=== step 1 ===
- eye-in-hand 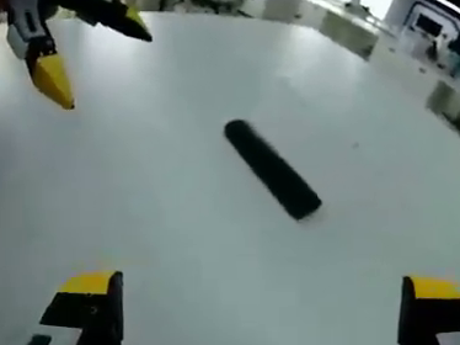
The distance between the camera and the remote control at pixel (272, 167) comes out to 0.289 m.
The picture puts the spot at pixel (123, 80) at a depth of 0.364 m.
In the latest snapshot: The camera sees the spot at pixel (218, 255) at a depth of 0.214 m.
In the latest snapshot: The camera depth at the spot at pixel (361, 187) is 0.315 m.
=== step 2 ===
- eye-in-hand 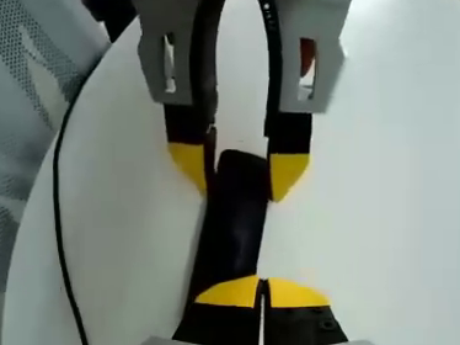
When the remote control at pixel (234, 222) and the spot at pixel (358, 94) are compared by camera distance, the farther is the spot at pixel (358, 94).
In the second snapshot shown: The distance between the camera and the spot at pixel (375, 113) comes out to 0.201 m.
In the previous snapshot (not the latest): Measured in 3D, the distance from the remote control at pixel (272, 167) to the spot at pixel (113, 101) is 0.229 m.
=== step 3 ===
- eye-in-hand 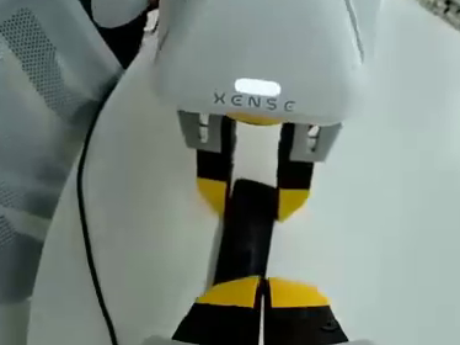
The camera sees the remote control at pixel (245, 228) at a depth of 0.199 m.
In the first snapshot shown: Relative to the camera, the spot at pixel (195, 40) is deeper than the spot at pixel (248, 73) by 0.071 m.
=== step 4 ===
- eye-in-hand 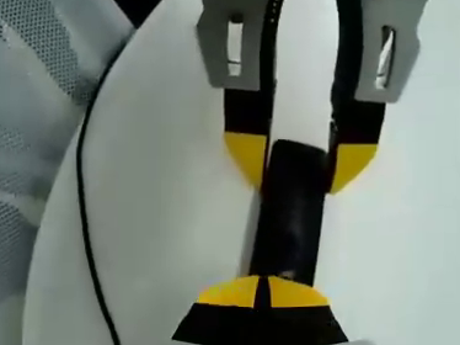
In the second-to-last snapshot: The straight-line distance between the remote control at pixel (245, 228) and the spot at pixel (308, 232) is 0.059 m.
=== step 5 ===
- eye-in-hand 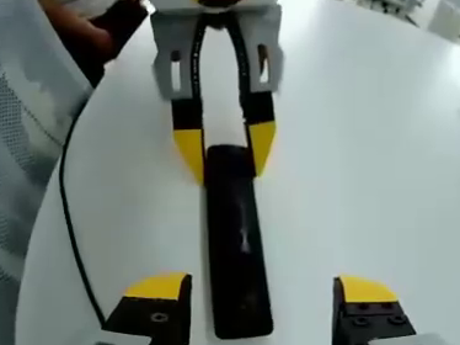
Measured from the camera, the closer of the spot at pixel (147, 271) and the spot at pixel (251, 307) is the spot at pixel (251, 307).
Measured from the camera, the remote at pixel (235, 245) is 0.175 m away.
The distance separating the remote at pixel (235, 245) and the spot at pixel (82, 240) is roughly 0.125 m.
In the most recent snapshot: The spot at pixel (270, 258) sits 0.191 m from the camera.
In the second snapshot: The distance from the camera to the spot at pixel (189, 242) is 0.172 m.
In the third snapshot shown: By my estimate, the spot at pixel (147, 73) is 0.263 m from the camera.
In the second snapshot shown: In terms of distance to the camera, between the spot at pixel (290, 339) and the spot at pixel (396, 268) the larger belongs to the spot at pixel (396, 268).
